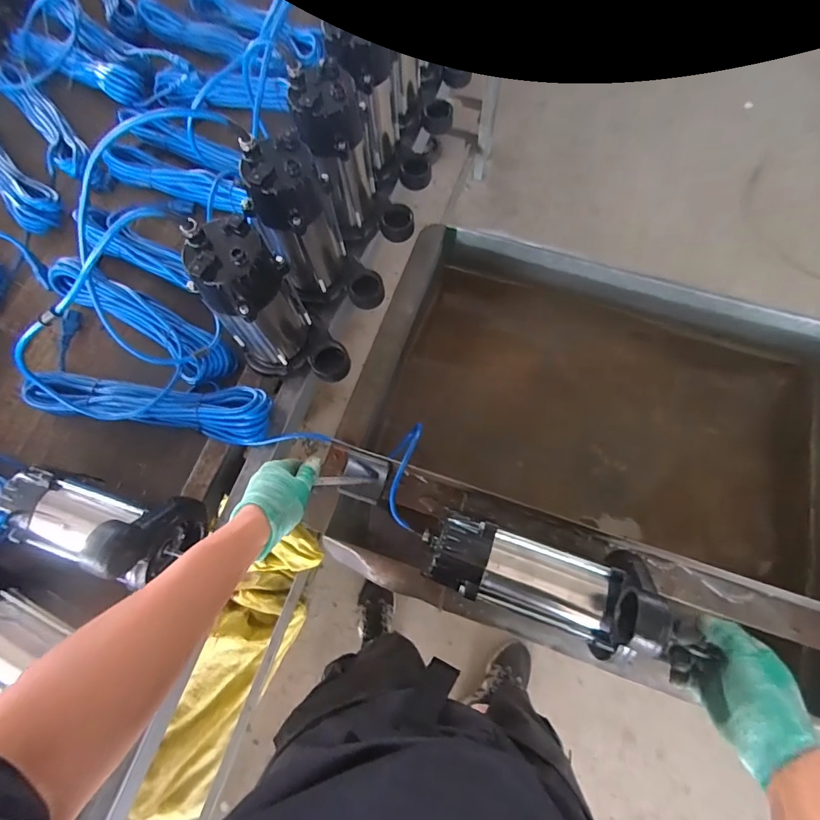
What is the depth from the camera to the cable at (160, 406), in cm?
62.7
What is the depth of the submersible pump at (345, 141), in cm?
63.2
